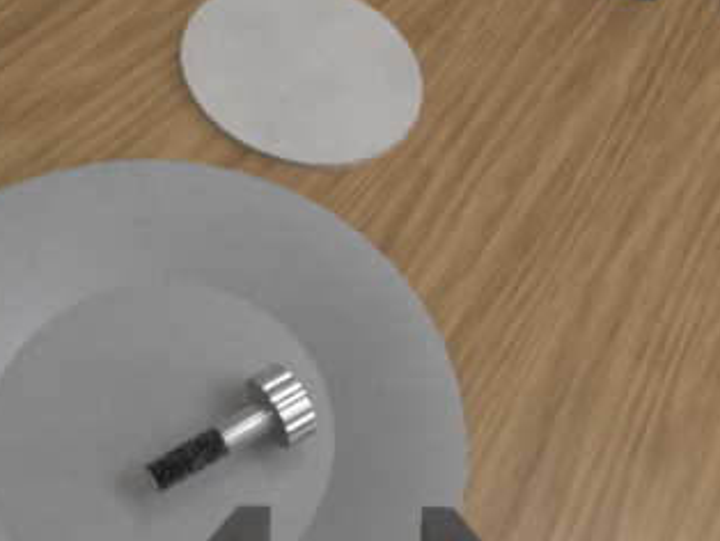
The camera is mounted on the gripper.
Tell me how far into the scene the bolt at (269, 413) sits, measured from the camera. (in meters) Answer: 0.210 m
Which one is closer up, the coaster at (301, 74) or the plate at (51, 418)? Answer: The plate
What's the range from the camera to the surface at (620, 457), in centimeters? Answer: 25.1 cm
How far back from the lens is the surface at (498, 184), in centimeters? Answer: 30.2 cm
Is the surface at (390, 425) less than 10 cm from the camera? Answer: Nope
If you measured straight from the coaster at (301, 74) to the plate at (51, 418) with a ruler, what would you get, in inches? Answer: 6.4 in
